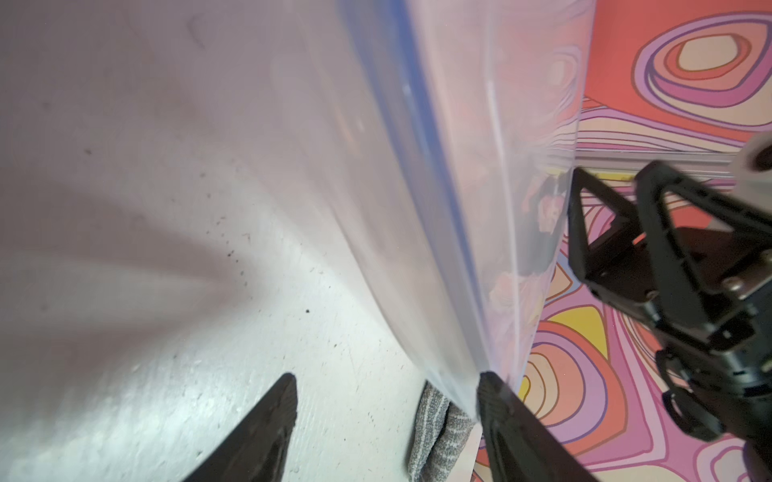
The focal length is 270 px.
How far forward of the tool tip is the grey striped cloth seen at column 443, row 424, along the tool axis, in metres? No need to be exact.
About 0.10 metres, forward only.
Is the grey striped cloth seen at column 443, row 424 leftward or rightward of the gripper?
Hmm, right.
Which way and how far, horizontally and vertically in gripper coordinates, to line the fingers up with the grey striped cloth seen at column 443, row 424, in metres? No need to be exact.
Move 0.06 metres to the right and 0.20 metres down.
